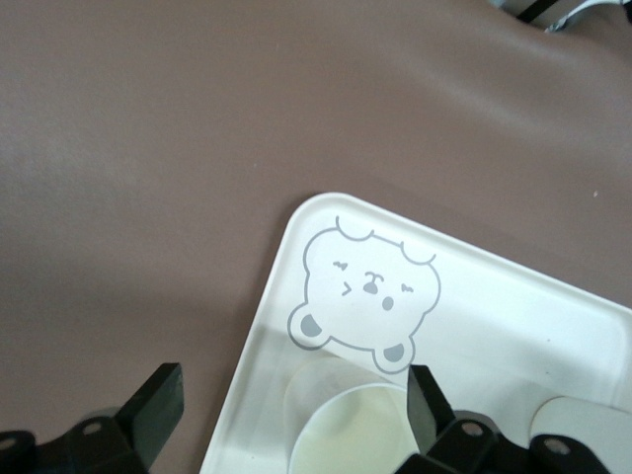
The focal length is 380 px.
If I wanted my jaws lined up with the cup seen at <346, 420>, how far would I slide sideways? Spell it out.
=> Right by three centimetres
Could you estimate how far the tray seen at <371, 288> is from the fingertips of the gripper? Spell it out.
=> Eleven centimetres
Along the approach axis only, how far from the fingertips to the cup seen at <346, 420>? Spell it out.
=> Eight centimetres
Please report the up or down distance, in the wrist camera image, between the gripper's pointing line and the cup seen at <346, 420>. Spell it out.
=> Down by six centimetres
